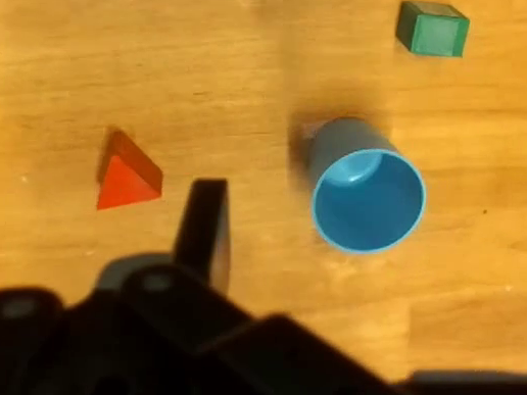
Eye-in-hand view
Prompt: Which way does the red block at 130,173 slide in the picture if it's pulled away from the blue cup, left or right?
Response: left

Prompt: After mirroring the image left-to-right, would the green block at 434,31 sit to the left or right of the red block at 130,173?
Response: left

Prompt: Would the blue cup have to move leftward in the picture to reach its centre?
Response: yes

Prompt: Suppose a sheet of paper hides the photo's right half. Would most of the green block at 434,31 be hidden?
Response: yes

